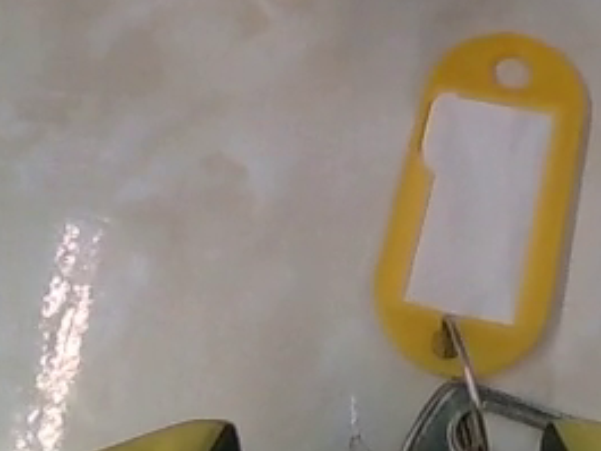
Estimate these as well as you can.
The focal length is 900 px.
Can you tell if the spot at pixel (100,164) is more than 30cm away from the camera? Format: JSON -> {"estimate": false}
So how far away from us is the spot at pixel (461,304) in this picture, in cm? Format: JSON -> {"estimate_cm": 11.3}
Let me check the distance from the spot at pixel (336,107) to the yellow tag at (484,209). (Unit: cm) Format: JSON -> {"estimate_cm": 2.6}
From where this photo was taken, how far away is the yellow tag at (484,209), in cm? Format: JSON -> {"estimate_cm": 11.6}
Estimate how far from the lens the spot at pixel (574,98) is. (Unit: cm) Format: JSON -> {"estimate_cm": 11.9}
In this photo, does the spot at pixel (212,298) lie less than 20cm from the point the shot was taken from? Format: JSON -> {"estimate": true}
